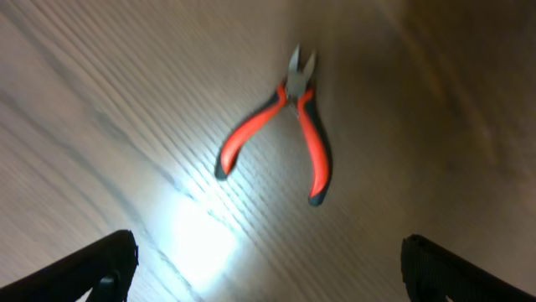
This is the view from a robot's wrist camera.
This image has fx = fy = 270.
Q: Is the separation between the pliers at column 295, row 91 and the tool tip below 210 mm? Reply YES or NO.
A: YES
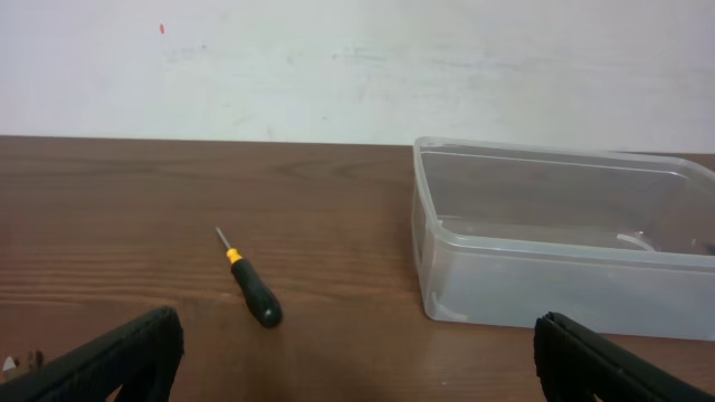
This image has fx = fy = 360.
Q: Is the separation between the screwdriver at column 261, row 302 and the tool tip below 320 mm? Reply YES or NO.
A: YES
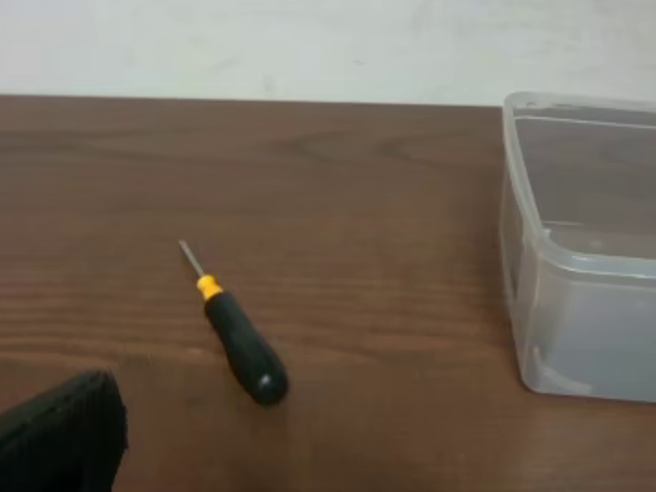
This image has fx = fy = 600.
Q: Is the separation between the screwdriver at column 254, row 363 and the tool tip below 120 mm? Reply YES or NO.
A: NO
